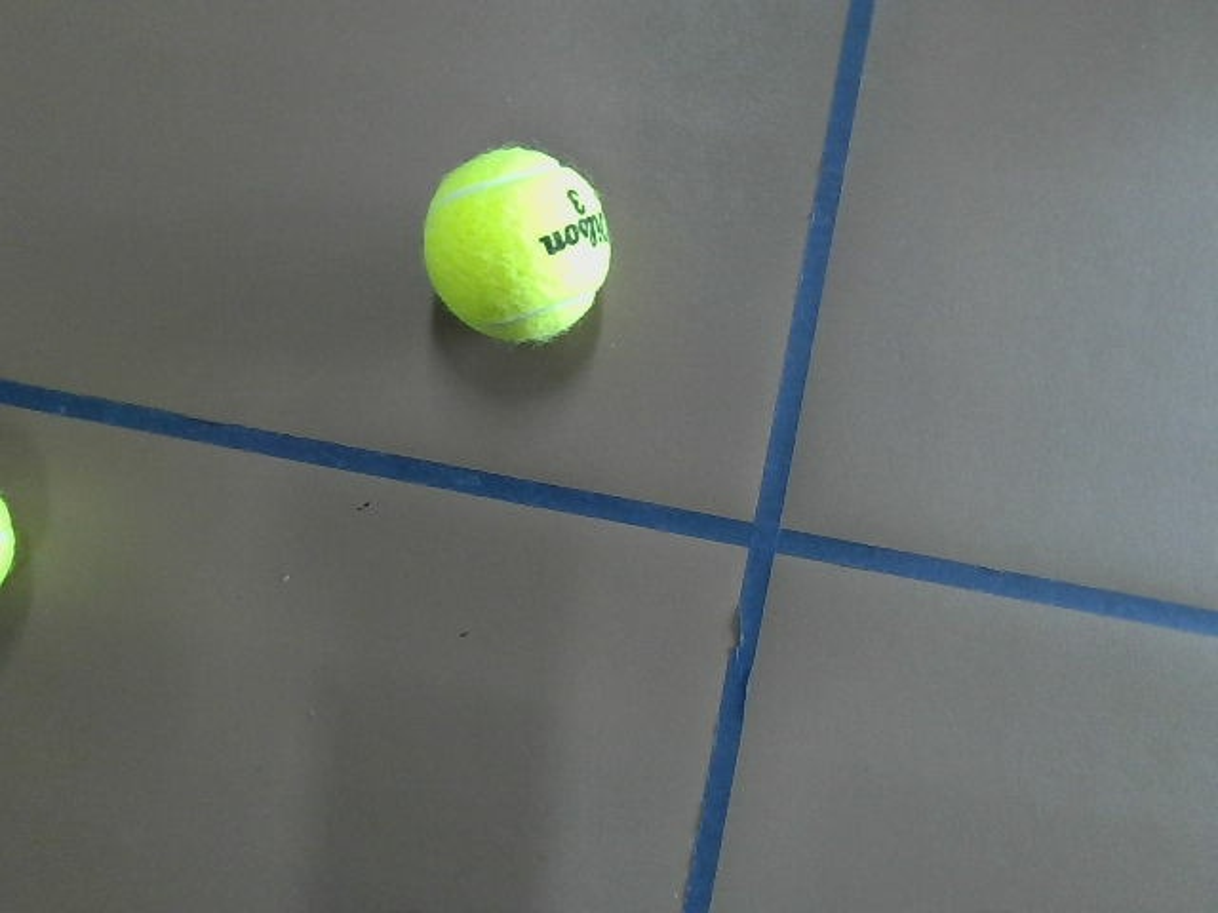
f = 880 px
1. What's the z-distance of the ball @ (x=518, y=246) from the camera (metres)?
About 0.295 m
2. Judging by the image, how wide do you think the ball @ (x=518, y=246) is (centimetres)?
About 6.5 cm
